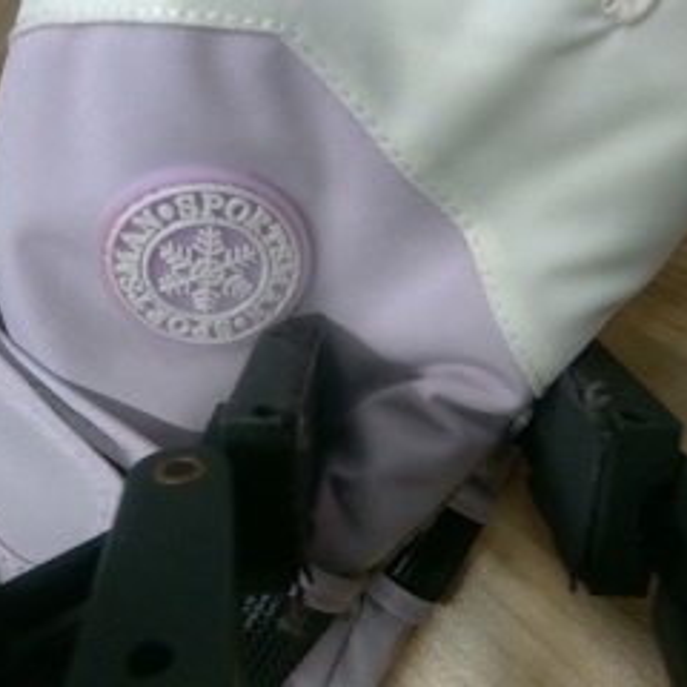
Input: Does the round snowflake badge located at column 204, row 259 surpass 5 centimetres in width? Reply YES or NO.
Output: NO
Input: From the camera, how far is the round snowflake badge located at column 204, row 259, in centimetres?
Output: 8.8 centimetres
